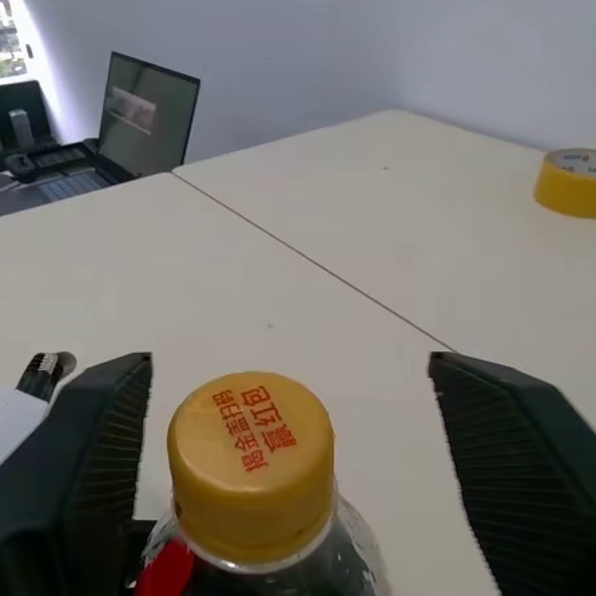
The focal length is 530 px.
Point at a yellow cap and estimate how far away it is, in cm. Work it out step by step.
Position in the image: (250, 433)
Edge pixels: (250, 373), (250, 563)
Size in the image = 563 - 373 = 190 px
Physical size ≈ 3.2 cm
Depth = focal length × physical size / size in the image = 530 × 3.2 / 190 = 8.9 cm
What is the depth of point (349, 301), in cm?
39.9
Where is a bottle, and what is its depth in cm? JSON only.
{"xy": [259, 553], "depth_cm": 8.7}
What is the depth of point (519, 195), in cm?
53.6
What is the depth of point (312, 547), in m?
0.091
